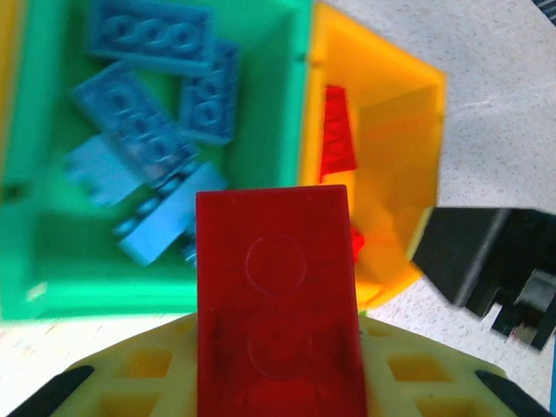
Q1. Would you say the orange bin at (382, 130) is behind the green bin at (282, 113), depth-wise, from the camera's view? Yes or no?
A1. Yes.

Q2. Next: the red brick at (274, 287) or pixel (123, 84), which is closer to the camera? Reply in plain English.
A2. That's the red brick at (274, 287).

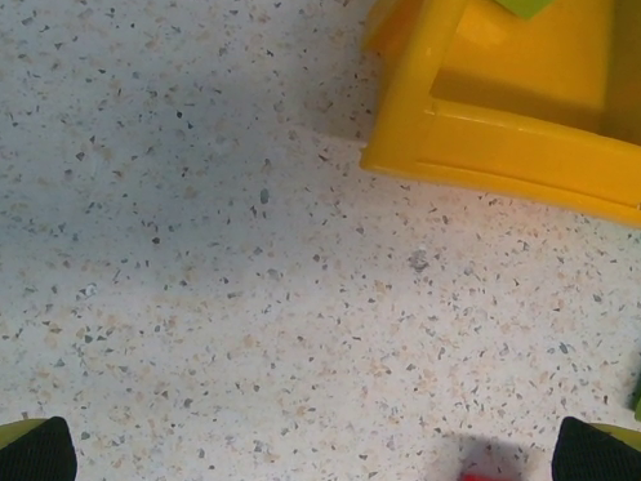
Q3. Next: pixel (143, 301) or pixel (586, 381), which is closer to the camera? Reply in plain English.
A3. That's pixel (143, 301).

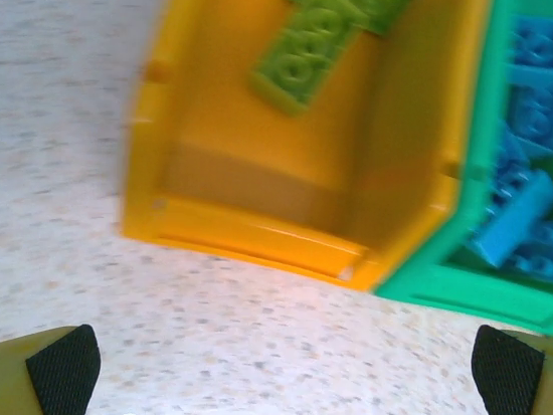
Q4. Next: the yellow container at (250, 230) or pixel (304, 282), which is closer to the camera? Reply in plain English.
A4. That's the yellow container at (250, 230).

